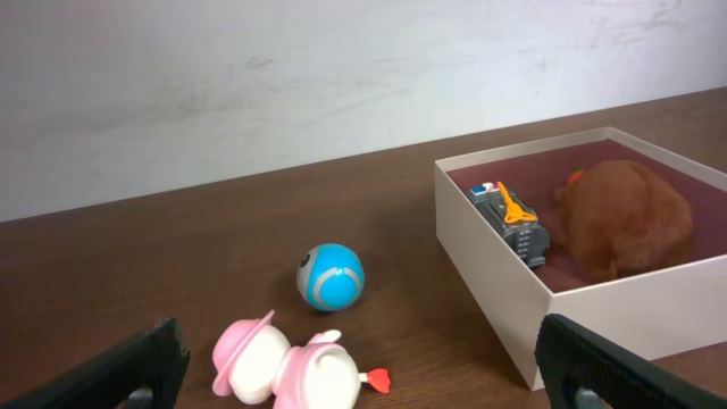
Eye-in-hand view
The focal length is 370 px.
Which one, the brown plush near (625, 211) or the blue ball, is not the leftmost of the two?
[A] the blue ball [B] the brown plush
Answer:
[B]
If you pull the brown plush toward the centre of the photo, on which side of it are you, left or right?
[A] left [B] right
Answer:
[A]
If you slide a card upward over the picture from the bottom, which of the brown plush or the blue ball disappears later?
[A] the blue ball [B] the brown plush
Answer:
[B]
